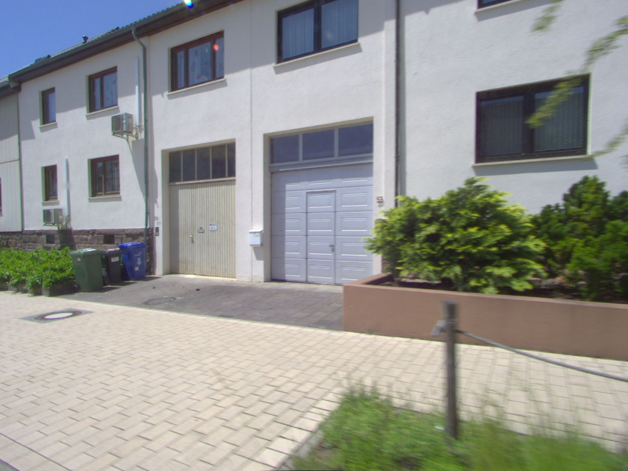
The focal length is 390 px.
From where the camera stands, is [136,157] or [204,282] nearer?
[204,282]

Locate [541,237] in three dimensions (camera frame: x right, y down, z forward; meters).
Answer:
(3.13, 0.02, 5.38)

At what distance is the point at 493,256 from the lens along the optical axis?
5.21m

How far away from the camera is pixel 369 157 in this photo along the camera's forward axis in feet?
28.4

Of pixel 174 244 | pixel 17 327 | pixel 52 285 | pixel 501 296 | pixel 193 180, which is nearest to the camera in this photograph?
pixel 501 296

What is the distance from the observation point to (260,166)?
9.92 m

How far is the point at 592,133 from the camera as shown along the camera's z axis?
6547 mm

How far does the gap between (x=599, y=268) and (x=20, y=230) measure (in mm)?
19399

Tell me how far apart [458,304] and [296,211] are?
5.62 meters

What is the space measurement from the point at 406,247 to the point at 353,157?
370 cm

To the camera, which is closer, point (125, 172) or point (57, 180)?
point (125, 172)

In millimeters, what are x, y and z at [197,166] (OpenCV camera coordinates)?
(-3469, -1981, 11410)

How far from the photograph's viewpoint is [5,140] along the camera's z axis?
16.4 metres

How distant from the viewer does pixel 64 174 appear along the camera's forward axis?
47.0 feet

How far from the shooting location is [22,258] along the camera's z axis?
39.5ft

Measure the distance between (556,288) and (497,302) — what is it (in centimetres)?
252

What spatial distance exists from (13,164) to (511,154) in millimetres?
18698

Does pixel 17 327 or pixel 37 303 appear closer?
pixel 17 327

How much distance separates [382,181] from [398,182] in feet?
1.42

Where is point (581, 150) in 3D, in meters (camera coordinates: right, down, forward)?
(4.56, -1.39, 6.72)

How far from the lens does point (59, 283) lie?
32.1ft

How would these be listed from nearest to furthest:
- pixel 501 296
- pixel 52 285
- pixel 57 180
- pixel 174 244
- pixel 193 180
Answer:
pixel 501 296
pixel 52 285
pixel 174 244
pixel 193 180
pixel 57 180

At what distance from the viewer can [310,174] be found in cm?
954
